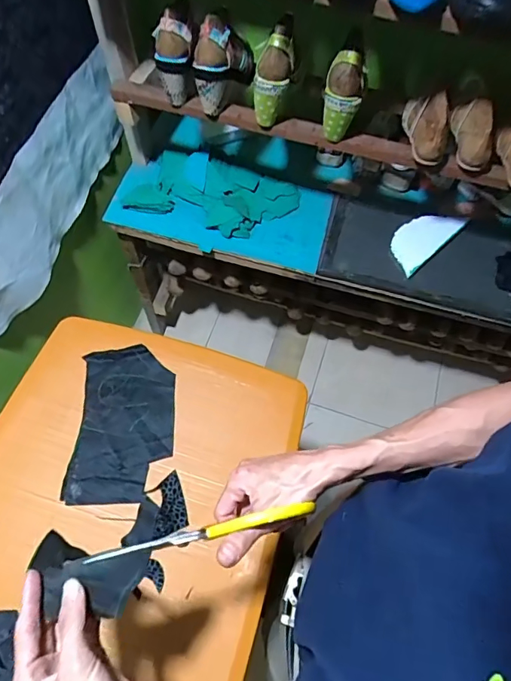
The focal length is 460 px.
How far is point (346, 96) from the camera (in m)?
0.757
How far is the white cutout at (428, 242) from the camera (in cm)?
106.3
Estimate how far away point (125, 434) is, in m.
0.743
